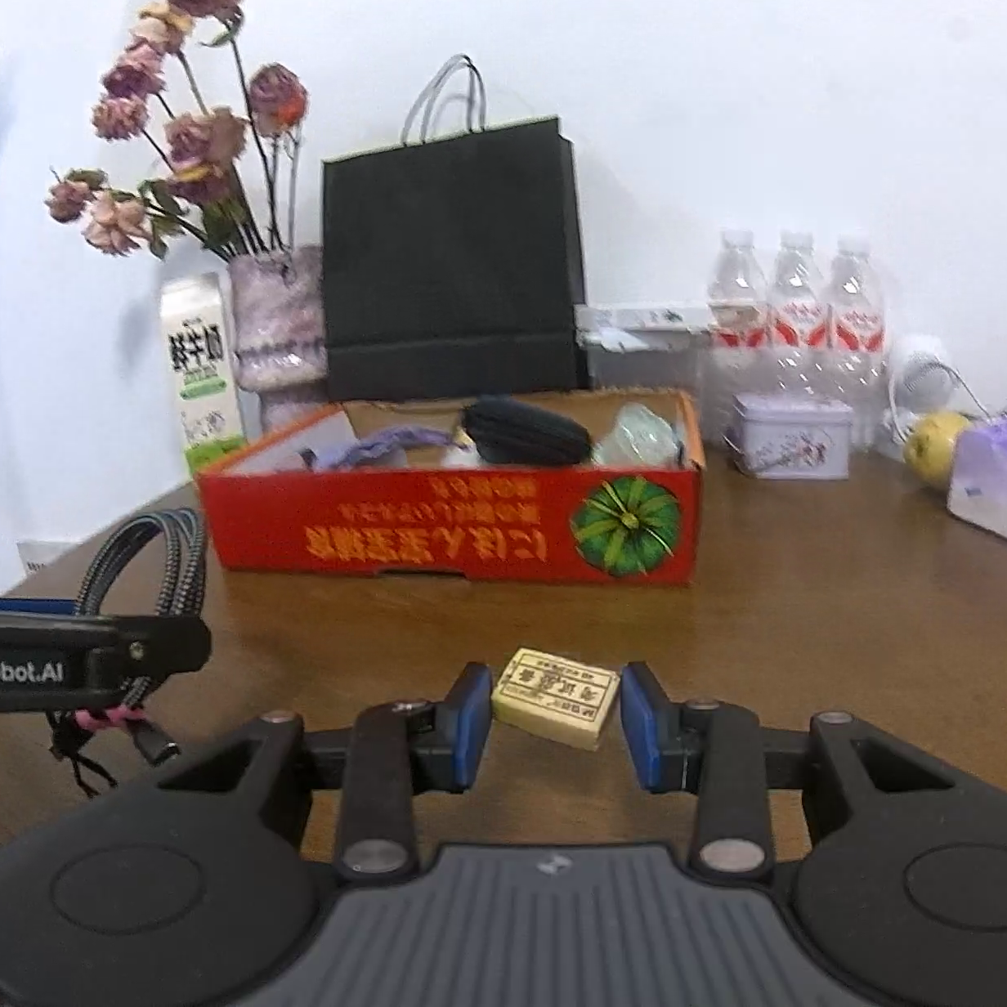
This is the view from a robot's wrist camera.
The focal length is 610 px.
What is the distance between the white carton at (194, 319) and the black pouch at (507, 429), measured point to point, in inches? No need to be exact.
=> 17
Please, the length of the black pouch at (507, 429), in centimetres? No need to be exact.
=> 7
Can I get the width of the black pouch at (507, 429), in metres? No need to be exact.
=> 0.03
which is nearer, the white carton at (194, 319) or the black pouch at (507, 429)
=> black pouch
